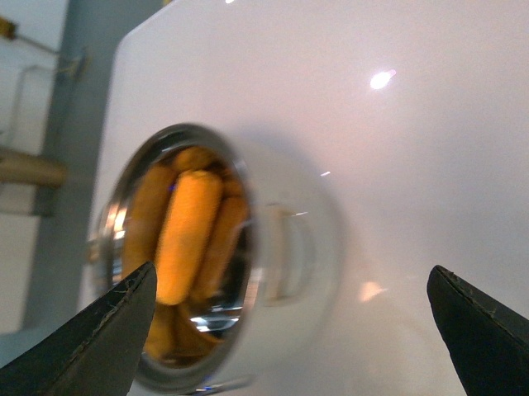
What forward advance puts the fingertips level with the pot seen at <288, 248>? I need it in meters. 0.122
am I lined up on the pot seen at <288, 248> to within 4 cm nope
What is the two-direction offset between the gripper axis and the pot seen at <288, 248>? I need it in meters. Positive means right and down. [0.010, 0.085]
